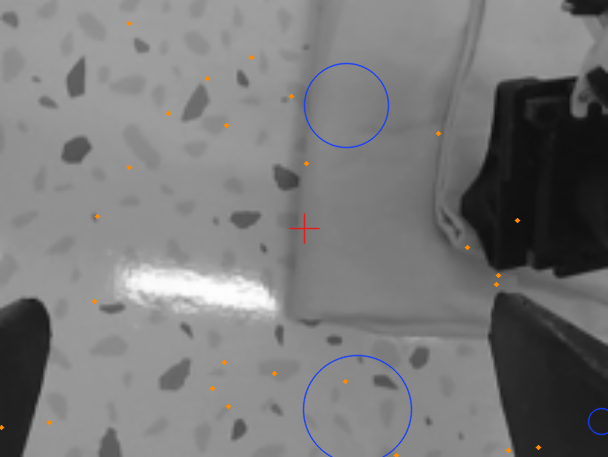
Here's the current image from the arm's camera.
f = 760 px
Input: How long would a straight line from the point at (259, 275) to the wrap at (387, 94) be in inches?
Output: 5.6
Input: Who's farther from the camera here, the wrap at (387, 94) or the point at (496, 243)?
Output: wrap at (387, 94)
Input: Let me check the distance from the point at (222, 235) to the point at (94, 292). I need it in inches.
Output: 3.3
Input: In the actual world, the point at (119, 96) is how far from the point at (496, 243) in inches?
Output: 9.5
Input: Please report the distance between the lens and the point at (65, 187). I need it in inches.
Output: 17.5
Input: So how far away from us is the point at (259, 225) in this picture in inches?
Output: 18.9
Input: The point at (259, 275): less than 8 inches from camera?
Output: no
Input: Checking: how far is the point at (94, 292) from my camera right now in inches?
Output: 17.3
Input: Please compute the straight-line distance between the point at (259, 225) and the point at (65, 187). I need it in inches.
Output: 4.7
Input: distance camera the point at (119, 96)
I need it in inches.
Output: 18.2
